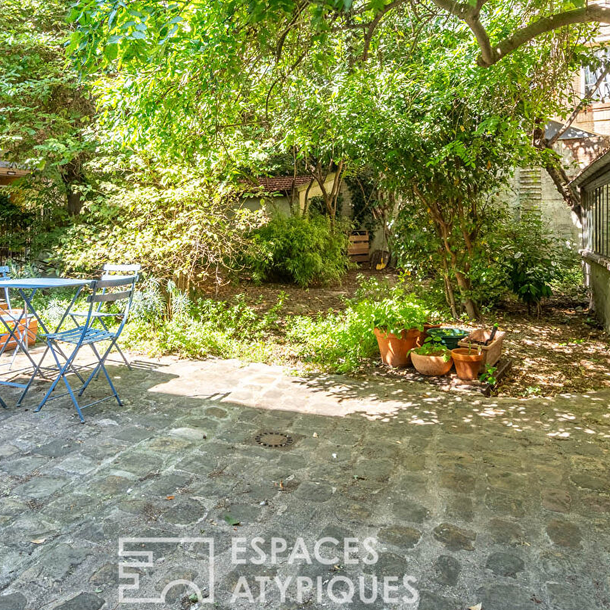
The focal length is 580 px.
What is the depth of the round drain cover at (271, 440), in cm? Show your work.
Edges: (254, 438), (294, 442)
Physical size ≈ 28.6 cm
Size in the image = sqrt((294 - 254)^2 + (442 - 438)^2) = 40 px
Distance = focal length * physical size / size in the image = 580 * 28.6 / 40 = 414.7 cm
